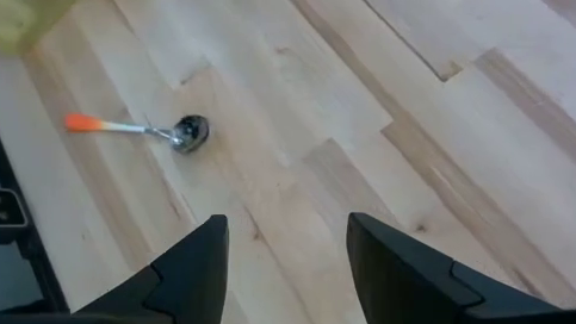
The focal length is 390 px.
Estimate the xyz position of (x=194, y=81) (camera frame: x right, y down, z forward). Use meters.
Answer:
(-0.084, -0.072, 0.346)

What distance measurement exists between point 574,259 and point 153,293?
28.1 cm

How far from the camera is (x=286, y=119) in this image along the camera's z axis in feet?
1.04

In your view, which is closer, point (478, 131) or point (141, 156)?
point (478, 131)

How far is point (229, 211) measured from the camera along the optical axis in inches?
12.35

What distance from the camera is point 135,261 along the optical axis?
324 mm

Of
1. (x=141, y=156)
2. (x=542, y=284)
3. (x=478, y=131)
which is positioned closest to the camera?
(x=542, y=284)

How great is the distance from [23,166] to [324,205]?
0.31m

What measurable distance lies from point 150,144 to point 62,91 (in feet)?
0.42

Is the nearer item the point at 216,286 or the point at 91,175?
the point at 216,286

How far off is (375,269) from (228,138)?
0.25 metres

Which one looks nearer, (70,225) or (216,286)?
(216,286)

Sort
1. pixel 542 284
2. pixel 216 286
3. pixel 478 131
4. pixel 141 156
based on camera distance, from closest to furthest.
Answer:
pixel 216 286 < pixel 542 284 < pixel 478 131 < pixel 141 156

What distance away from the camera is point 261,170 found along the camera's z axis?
31.4cm

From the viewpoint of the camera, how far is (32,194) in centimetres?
36.3

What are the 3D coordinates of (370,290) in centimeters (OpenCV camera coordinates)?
(1.9, 3.0, 9.1)

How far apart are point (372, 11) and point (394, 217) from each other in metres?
0.17

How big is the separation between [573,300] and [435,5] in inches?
8.78

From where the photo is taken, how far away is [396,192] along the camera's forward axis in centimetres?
28.7

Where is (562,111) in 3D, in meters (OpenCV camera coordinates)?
(0.183, -0.034, 0.274)

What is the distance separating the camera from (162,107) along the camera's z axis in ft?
1.14

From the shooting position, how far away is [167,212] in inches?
12.82

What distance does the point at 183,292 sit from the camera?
0.06m
